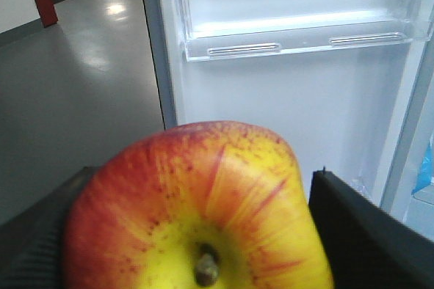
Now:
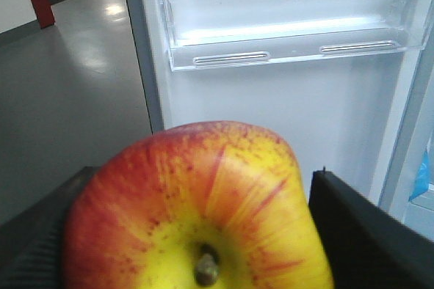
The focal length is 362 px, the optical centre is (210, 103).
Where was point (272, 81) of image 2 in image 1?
[281, 73]
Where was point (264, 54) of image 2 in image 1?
[276, 45]
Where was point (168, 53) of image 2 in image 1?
[184, 44]
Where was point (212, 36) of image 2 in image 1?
[224, 28]
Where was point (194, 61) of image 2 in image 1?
[209, 52]
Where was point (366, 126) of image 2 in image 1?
[372, 117]
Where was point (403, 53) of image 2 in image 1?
[409, 44]
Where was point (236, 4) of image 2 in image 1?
out of view
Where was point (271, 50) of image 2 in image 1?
[282, 42]
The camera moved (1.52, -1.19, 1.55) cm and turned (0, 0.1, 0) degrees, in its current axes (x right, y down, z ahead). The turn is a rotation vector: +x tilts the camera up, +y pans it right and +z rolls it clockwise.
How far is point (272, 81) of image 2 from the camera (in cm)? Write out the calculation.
Same point in image 1: (281, 73)
Lens distortion: small
With the camera's turn undone = (281, 73) rotated by (0, -0.1, 0) degrees = (280, 73)
Disparity in x = 280 − 272 = 8 px, too small to triangulate
Estimated depth ≈ 49.5 cm
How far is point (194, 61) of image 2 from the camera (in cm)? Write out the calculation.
Same point in image 1: (209, 52)
Lens distortion: small
With the camera's turn undone = (209, 52) rotated by (0, -0.1, 0) degrees = (208, 52)
Disparity in x = 208 − 194 = 14 px
Pixels from centre = 208 − 210 = -2 px
Depth = (focal length × move right − pixels from centre × move ahead) ÷ disparity = (362 × 1.52 − (-2) × 1.55) ÷ 14 = (550.24 − (-3.1)) ÷ 14 = 553.34 ÷ 14 = 39.5 cm
